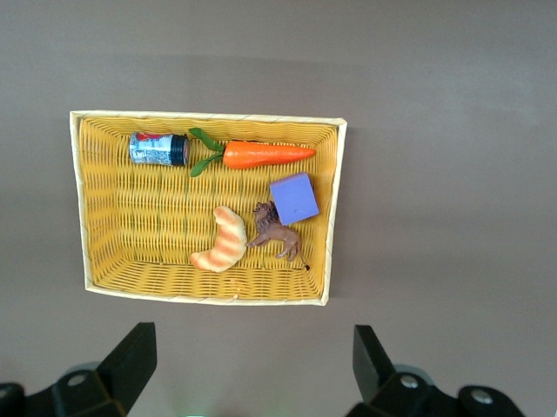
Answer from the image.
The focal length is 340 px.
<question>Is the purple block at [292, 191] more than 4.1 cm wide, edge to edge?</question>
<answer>yes</answer>
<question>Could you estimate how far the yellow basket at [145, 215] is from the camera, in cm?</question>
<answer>56.6 cm</answer>
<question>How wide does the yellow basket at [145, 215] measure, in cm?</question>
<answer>38.3 cm</answer>
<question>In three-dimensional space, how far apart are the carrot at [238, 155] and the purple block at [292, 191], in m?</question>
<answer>0.099 m</answer>
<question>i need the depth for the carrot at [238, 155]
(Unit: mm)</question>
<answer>511 mm</answer>
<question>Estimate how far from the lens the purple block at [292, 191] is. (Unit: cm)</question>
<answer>49.9 cm</answer>
